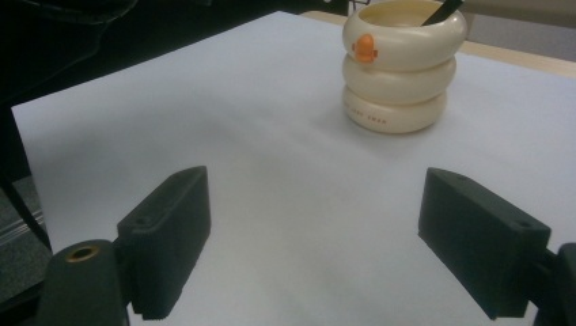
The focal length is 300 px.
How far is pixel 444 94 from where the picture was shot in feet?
0.899

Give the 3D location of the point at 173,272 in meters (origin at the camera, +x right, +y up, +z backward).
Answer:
(-0.028, -0.027, -0.072)

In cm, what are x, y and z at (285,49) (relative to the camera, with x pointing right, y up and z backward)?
(-0.1, 17.8, -45.9)

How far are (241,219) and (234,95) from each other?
0.635 feet

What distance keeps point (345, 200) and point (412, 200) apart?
0.051 meters

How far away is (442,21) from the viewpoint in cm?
23.6

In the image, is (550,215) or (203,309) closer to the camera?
(203,309)

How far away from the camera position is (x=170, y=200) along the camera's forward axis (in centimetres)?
7.5

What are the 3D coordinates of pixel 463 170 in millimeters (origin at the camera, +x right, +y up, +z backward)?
(148, -5, -245)

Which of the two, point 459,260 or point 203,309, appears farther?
point 203,309

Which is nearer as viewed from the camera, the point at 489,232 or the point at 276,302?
the point at 489,232

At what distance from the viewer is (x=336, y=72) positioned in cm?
39.1

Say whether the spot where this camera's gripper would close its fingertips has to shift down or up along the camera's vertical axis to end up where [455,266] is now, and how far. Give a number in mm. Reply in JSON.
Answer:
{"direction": "down", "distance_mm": 22}

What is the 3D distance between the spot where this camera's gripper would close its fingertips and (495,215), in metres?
0.059

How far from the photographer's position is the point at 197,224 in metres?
0.086

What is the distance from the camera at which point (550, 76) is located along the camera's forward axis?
33.4cm

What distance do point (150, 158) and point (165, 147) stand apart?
0.019 metres

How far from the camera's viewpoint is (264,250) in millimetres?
210

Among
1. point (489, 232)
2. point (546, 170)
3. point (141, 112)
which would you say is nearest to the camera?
point (489, 232)

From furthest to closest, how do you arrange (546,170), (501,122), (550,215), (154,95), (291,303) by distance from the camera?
(154,95) → (501,122) → (546,170) → (550,215) → (291,303)

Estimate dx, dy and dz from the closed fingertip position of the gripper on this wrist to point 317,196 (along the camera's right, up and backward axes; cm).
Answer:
(1.6, -1.8, -12.9)

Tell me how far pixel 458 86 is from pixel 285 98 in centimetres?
20.1

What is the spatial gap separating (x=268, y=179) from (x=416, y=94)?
0.146m

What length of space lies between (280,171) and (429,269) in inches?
5.48

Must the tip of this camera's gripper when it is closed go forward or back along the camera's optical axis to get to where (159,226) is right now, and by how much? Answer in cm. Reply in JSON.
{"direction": "back", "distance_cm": 4.7}

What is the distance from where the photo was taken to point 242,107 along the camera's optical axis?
1.148 ft

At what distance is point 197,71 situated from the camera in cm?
43.3
